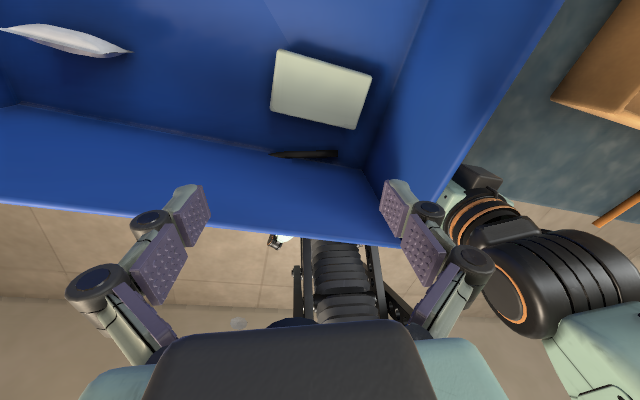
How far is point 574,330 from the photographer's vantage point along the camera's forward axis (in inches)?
5.34

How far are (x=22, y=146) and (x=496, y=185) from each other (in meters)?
0.476

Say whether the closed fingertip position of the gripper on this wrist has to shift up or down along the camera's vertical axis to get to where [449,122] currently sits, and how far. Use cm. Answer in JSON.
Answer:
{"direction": "up", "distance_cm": 6.7}

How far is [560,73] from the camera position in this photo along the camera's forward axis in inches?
13.07

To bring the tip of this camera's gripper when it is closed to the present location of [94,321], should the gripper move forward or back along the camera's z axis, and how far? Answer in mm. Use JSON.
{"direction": "back", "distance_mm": 65}

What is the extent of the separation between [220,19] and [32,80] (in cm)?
23.9

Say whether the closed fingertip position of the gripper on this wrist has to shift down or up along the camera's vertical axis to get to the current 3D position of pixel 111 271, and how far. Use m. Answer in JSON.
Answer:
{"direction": "down", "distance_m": 0.026}

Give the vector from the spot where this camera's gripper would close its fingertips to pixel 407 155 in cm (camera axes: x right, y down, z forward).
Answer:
(11.4, -4.9, 12.0)

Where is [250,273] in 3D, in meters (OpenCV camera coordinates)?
(-0.489, 0.517, 1.592)

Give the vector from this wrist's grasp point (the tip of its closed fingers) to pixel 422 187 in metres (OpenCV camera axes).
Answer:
(0.116, -0.011, 0.086)

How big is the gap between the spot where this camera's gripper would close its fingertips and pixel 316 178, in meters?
0.181

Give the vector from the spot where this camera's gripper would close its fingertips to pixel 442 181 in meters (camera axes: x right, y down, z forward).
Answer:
(0.123, -0.015, 0.062)

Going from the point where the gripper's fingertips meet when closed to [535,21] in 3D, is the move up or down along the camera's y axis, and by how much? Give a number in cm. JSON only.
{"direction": "up", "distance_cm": 11.1}

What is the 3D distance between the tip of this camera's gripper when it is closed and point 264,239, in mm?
1351

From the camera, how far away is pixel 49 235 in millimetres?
1249

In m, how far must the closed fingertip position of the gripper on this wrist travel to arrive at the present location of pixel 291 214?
0.100

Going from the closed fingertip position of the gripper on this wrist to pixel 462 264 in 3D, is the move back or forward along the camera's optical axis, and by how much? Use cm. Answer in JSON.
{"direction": "back", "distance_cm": 5.7}

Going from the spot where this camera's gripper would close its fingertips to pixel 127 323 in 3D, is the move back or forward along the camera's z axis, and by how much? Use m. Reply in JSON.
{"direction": "back", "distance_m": 0.076}

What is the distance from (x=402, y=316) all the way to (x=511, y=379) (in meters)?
2.315

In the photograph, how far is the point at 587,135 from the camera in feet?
1.299
